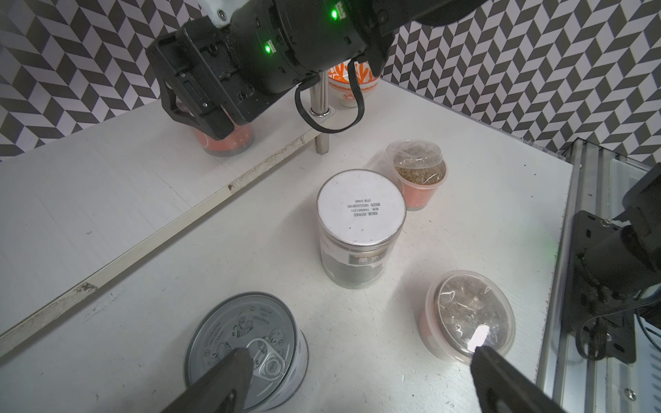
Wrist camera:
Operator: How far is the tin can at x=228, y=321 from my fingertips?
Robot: 0.116 metres
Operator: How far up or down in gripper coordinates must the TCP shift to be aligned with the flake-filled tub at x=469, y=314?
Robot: down: 0.075 metres
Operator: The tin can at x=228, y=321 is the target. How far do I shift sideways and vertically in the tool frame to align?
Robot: left: 0.088 metres, down: 0.051 metres
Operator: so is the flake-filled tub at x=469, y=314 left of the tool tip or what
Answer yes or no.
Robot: no
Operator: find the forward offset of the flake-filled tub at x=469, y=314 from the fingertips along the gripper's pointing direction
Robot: 0.085 metres
